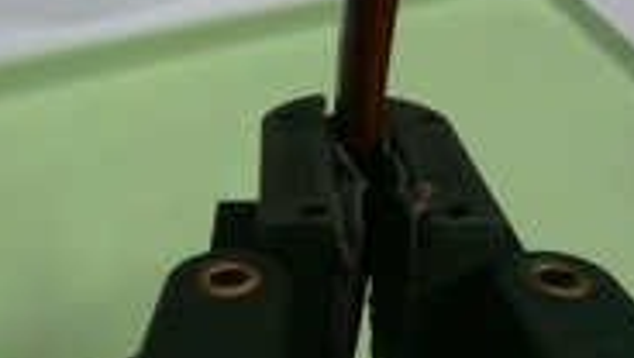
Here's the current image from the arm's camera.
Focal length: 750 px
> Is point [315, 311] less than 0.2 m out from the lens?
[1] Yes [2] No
[1] Yes
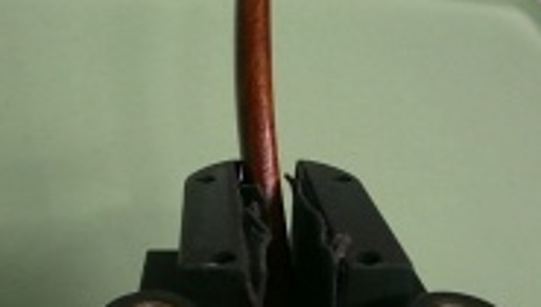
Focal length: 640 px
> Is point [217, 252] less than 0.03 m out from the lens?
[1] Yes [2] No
[2] No
